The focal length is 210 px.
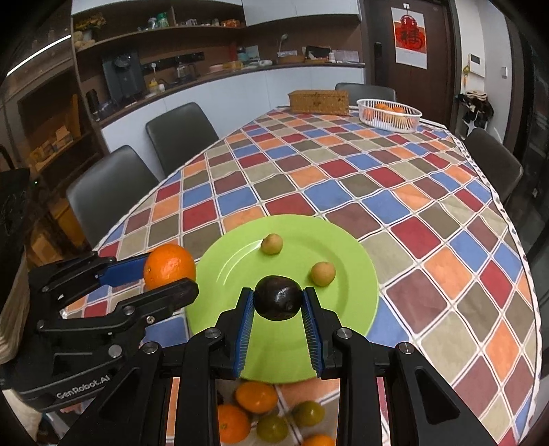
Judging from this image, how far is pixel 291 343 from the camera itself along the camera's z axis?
0.194 meters

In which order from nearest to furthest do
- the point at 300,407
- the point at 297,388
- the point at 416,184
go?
the point at 300,407
the point at 297,388
the point at 416,184

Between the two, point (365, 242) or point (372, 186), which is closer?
point (365, 242)

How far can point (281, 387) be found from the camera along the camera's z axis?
0.167m

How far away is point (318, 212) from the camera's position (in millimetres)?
335

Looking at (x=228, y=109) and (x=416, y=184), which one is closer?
(x=416, y=184)

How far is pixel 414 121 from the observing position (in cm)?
55.8

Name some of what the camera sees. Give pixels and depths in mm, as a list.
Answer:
- chequered tablecloth (343, 178): 398 mm
- white basket (388, 114): 560 mm
- green plate (357, 274): 228 mm
- woven box (318, 102): 750 mm
- dark purple-black fruit (278, 297): 109 mm

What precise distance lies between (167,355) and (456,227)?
414mm

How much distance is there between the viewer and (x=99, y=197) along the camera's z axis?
60.5 cm

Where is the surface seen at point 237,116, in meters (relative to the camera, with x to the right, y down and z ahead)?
(-0.305, -0.915, 1.406)

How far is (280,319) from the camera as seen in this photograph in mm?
115

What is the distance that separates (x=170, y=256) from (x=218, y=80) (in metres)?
1.504

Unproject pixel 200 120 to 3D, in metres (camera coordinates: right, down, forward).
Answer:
(-0.435, -0.650, 1.004)

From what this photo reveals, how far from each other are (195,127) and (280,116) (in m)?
0.496

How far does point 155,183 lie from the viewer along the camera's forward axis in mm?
783

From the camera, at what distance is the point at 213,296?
23.8 centimetres

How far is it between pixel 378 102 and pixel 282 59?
1394 millimetres
